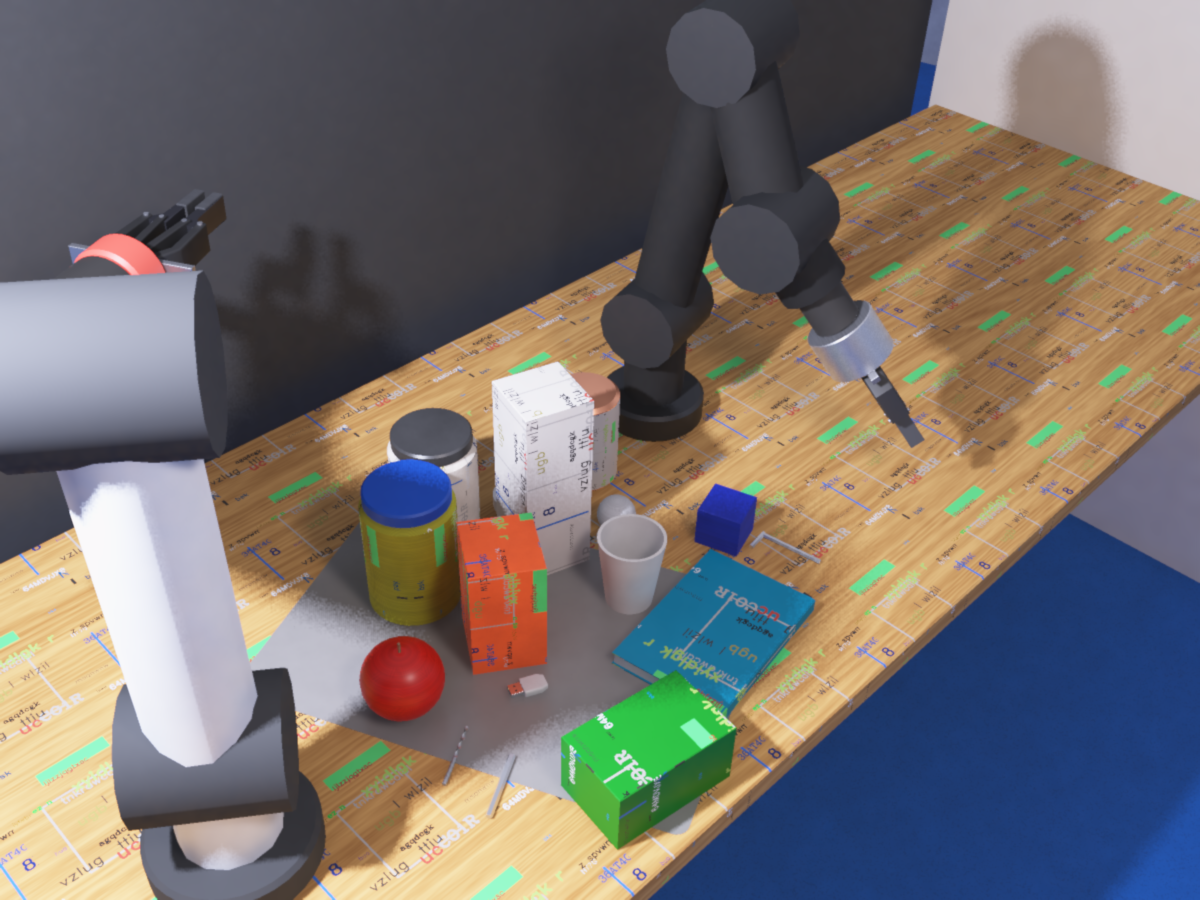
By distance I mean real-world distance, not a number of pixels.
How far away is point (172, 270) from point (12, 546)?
1.487 feet

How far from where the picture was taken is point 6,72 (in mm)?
1080

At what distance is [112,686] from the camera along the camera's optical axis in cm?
112.5

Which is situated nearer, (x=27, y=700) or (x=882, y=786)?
(x=27, y=700)

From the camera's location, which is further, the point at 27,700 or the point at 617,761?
the point at 27,700

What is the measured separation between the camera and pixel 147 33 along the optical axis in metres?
1.154

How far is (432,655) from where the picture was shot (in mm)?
1087

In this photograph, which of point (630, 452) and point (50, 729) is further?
point (630, 452)

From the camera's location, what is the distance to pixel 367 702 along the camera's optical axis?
1079 mm

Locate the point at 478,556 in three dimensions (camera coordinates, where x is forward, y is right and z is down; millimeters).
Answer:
(1090, -105, 92)

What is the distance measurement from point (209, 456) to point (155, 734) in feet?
0.833

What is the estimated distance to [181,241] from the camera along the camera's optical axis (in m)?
1.056

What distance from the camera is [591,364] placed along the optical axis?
1534 mm

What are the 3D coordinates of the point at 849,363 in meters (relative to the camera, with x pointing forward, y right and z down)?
(1.212, 0.240, -0.083)

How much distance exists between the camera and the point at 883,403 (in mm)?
1225

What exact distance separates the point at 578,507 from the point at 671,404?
0.250 metres

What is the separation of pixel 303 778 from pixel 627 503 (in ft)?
1.416

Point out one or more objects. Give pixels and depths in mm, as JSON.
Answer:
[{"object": "cube", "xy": [725, 519], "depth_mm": 1253}, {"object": "cup", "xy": [628, 575], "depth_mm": 1167}]
